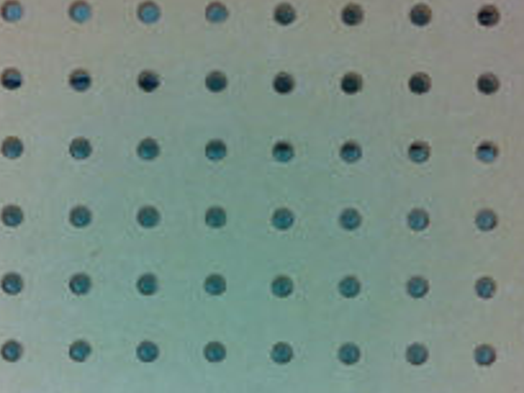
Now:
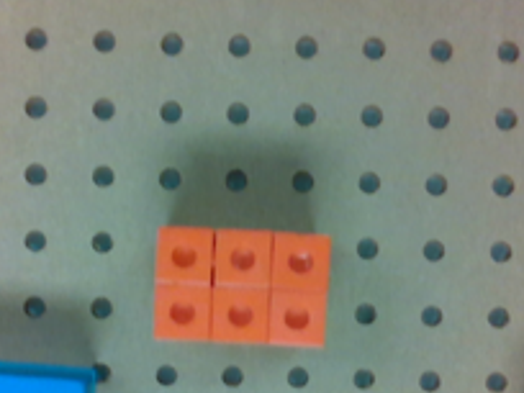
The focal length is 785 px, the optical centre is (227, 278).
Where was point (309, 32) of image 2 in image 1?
out of view
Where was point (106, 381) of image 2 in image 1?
out of view
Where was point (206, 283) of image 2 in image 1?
out of view
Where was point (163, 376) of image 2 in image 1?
out of view
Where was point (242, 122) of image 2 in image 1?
out of view
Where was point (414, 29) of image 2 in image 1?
out of view
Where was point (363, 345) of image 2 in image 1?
out of view
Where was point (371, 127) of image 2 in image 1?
out of view
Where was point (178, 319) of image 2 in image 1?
out of view
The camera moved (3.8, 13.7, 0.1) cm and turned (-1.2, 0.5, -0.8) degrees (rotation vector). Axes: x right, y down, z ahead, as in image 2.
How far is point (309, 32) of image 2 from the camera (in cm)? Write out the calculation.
Same point in image 1: out of view, so can't triangulate
Estimated depth ≈ 29.9 cm
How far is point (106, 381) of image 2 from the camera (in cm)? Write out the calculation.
Same point in image 1: out of view, so can't triangulate
Estimated depth ≈ 30.3 cm
